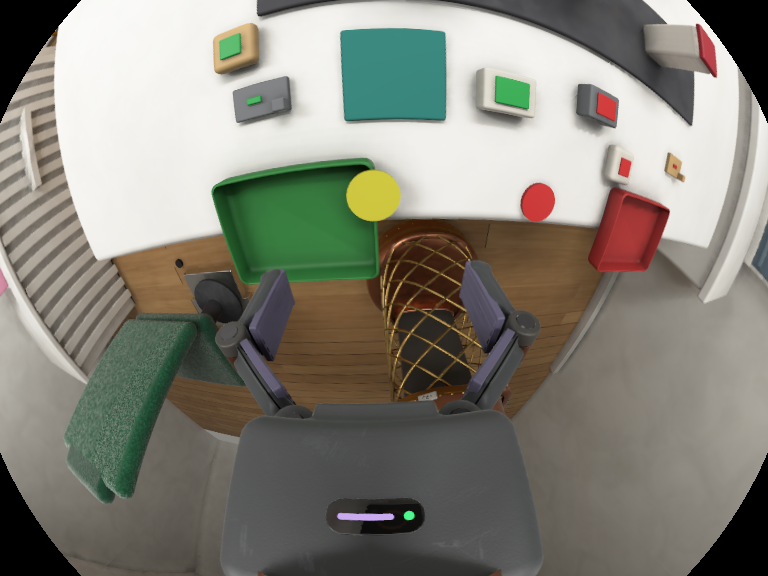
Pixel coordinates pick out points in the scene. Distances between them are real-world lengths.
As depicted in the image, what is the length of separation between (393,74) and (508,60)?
0.113 m

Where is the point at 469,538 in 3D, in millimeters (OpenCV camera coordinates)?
(16, 48, 29)

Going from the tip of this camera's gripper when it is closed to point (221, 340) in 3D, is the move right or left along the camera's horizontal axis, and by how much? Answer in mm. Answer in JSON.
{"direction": "left", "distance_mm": 62}

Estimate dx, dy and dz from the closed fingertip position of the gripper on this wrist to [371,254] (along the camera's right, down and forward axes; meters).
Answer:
(-0.009, -0.033, 0.136)

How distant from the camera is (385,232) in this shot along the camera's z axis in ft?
3.800

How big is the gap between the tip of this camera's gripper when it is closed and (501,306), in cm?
6.7

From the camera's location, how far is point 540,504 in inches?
69.62

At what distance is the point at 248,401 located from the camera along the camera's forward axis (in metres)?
2.340

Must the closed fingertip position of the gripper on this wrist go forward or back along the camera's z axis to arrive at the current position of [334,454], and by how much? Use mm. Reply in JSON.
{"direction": "back", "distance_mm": 91}

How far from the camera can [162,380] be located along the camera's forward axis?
587mm

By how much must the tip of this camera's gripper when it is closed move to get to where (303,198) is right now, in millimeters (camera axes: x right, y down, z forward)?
(-75, -85, 93)

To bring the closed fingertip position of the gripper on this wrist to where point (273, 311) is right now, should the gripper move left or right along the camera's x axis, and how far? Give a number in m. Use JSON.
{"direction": "left", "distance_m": 0.048}

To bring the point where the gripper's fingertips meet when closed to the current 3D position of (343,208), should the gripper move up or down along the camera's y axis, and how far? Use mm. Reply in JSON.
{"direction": "up", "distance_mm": 75}

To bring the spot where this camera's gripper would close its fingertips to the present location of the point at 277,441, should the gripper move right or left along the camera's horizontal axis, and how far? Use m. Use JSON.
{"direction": "left", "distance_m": 0.020}

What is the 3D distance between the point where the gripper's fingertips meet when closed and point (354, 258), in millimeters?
144

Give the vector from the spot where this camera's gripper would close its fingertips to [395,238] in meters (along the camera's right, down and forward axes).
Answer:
(0.053, -0.206, 0.917)

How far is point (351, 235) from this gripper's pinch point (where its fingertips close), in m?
0.134

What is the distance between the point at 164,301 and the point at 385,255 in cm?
175.8

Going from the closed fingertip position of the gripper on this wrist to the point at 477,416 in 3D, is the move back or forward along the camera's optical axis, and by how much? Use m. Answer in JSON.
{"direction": "back", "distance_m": 0.084}

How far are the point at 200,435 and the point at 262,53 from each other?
5317 mm
